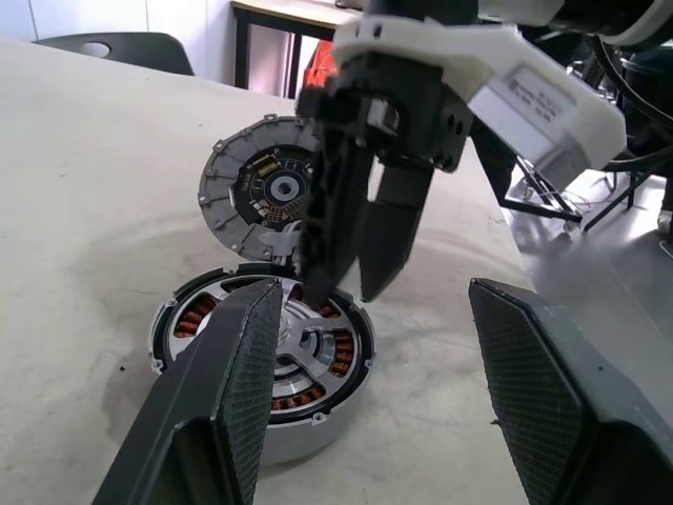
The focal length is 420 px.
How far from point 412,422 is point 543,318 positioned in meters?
0.123

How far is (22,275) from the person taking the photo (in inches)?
8.29

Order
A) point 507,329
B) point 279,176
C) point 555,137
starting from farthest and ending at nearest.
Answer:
point 279,176
point 555,137
point 507,329

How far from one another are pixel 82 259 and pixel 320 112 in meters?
0.167

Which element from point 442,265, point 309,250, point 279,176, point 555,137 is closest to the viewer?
point 555,137

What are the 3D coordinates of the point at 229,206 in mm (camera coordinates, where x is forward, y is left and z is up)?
(211, 56, 25)

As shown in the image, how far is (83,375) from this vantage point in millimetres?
171

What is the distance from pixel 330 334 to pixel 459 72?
0.115 m

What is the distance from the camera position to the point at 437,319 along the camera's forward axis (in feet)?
0.794

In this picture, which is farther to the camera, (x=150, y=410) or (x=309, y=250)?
(x=309, y=250)

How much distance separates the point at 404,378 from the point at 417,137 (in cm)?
11.6

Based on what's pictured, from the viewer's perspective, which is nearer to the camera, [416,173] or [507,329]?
[507,329]

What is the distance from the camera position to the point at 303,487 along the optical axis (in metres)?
0.149

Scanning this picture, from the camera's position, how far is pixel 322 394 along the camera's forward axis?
161 millimetres

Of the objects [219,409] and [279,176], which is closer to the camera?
[219,409]

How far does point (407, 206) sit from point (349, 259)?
4.0cm

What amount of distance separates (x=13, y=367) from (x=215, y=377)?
158 mm

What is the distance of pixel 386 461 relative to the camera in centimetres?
16.3

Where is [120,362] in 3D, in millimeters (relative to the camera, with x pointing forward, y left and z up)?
(179, 96, -47)

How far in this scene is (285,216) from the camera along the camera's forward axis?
21.4cm

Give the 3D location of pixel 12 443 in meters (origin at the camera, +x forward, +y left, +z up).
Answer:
(0.144, 0.116, -0.067)

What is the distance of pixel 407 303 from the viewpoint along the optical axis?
0.249 metres

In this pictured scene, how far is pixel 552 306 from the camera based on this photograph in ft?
0.262
